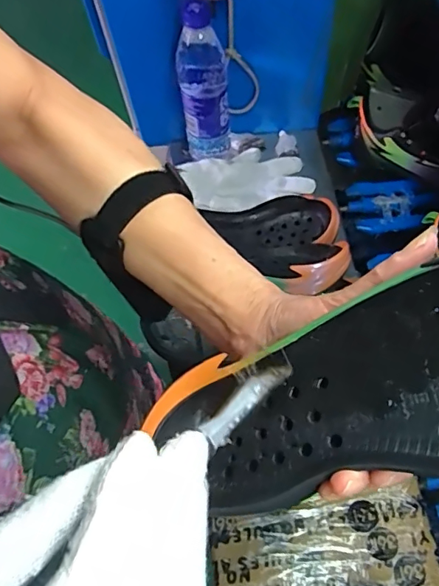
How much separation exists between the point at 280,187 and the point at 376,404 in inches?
22.02

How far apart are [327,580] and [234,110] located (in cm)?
64.0

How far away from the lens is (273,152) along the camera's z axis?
783mm

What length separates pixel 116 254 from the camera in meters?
0.340

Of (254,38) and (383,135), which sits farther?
(383,135)

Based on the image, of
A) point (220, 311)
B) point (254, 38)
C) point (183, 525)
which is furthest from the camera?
point (254, 38)

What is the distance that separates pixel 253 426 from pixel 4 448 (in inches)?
6.80

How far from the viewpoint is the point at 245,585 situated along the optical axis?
495 mm

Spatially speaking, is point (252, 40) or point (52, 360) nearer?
point (52, 360)

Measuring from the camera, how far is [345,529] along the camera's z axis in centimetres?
51.4

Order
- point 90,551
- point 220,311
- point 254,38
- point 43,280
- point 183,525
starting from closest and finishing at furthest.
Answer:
point 90,551, point 183,525, point 220,311, point 43,280, point 254,38

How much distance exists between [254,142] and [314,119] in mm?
101

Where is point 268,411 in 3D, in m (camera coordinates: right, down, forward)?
(0.027, 0.063, 0.259)

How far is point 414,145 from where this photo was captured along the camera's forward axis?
2.349ft

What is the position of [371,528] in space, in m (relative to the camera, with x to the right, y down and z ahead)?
(0.167, 0.259, 0.510)

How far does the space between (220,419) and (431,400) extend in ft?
0.323

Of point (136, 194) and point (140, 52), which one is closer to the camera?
point (136, 194)

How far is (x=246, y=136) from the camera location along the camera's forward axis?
784 mm

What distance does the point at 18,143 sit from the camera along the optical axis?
350 mm

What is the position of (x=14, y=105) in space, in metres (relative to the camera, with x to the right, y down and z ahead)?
(-0.121, -0.112, 0.328)

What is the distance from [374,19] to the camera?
720mm

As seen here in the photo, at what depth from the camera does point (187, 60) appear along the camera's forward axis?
65.8 centimetres

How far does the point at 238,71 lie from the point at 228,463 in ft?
1.938
